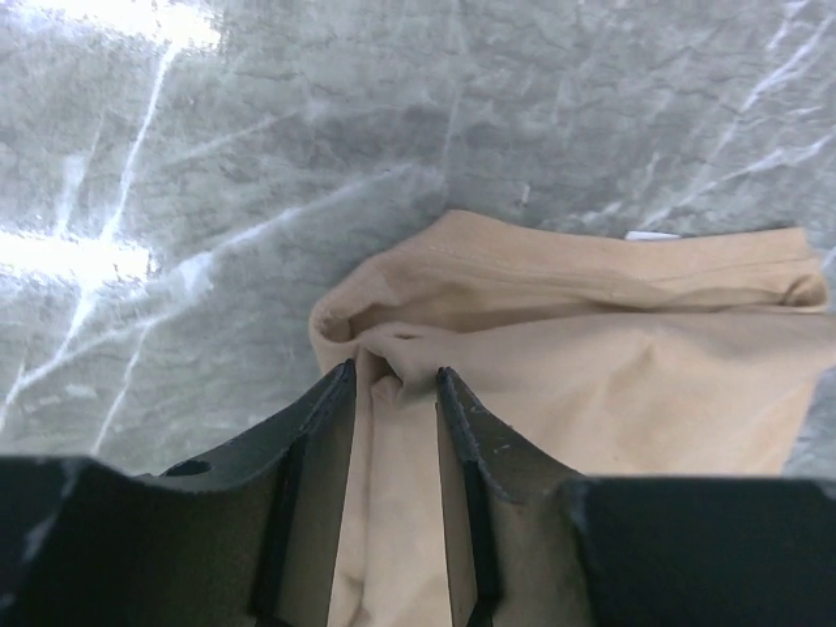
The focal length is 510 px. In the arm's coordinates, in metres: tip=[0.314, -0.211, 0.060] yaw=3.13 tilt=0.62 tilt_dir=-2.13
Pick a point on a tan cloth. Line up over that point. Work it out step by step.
Tan cloth: at (636, 358)
Going straight down, the gripper lands at: (372, 343)
Offset right in the picture ≈ 0.104 m
Offset up in the picture ≈ -0.018 m
Picture right, in the arm's axes = (cos(yaw), sin(yaw)) = (cos(3.13), sin(3.13)) = (-1.000, 0.012)
Picture up, in the arm's axes = (-sin(yaw), cos(yaw)) = (-0.012, -1.000)
Move = offset right × picture right + offset up × picture up = 0.104 × (-1.000, 0.012) + (-0.018) × (-0.012, -1.000) = (-0.104, 0.019) m
New position = tip + move = (0.314, -0.211) + (-0.104, 0.019) = (0.210, -0.192) m
Distance to move = √((-0.104)² + 0.019²) = 0.106 m
Lined up to begin with (within 0.02 m)? 0.106 ≥ 0.02, so no
